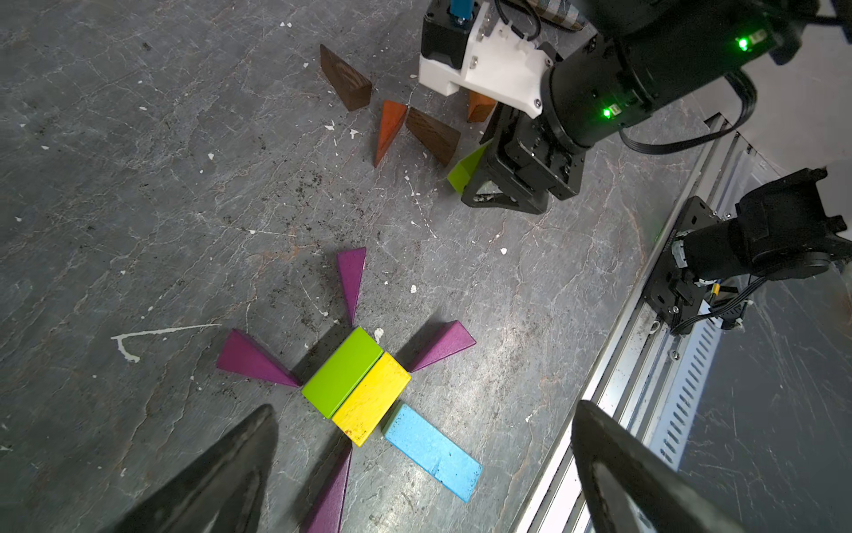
For the green rectangular brick, the width is 2.8 centimeters.
The width of the yellow block is 2.9 centimeters.
